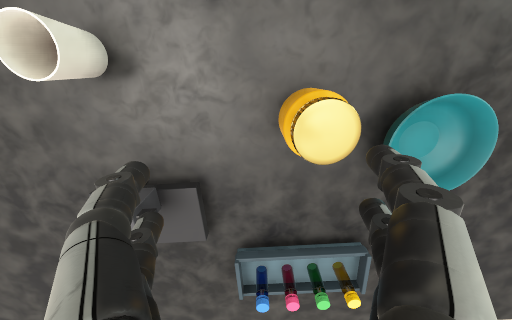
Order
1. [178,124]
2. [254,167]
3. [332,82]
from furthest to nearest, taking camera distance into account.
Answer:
[254,167] → [178,124] → [332,82]

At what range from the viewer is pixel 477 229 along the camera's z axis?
1.334 feet

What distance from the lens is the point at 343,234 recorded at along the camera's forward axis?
1.349 feet

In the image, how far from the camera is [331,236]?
413mm

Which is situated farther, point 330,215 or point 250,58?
point 330,215

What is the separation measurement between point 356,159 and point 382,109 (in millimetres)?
87

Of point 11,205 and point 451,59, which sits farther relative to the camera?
point 11,205

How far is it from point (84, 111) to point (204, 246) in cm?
31.4

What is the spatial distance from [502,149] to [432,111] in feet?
0.528

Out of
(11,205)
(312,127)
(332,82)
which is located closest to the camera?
(312,127)

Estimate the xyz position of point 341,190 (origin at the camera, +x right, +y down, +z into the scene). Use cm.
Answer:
(15.4, 5.5, 37.5)

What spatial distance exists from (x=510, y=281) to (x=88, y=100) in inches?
35.44

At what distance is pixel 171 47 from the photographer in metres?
0.292

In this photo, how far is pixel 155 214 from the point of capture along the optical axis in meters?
0.138

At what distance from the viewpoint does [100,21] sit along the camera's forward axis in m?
0.281

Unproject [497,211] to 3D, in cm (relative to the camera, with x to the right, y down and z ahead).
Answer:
(45.3, 9.7, 39.1)

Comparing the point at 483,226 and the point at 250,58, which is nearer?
the point at 250,58

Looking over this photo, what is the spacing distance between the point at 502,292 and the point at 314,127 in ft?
2.102

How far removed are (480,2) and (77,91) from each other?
573mm

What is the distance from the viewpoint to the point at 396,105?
0.321 metres

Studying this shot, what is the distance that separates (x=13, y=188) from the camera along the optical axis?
0.374 meters

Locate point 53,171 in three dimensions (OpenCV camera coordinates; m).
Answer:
(-0.351, 0.020, 0.362)

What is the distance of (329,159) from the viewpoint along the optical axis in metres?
0.245
